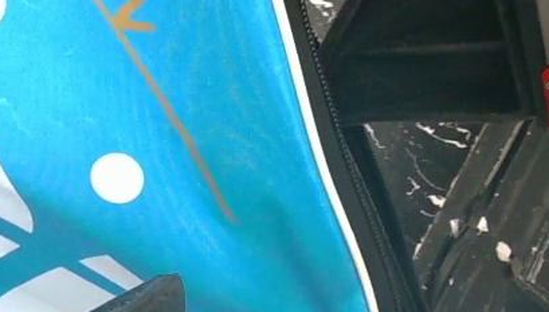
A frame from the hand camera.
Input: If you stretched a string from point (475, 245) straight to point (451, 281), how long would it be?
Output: roughly 0.032 m
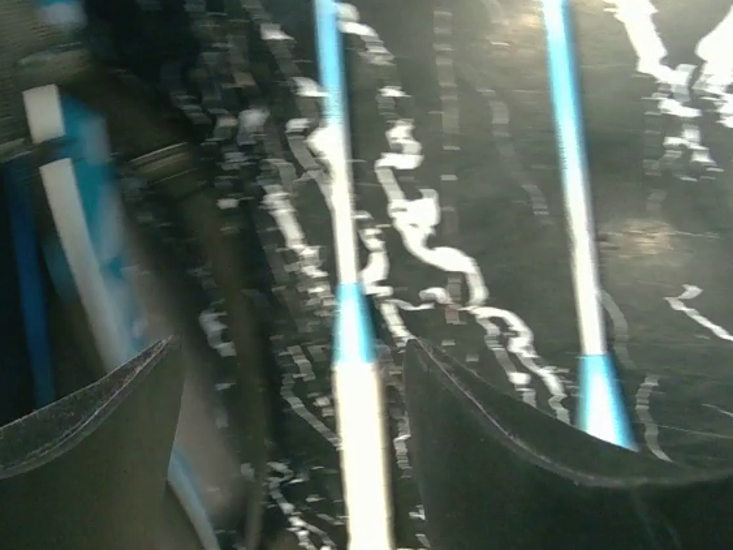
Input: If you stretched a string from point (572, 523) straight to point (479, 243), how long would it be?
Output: roughly 0.226 m
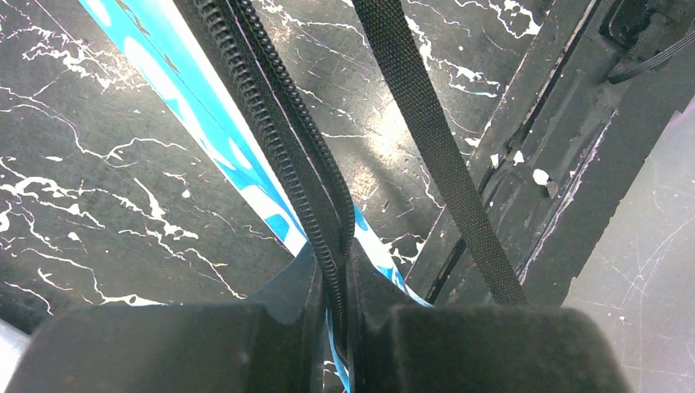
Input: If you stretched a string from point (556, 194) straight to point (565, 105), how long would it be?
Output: roughly 0.079 m
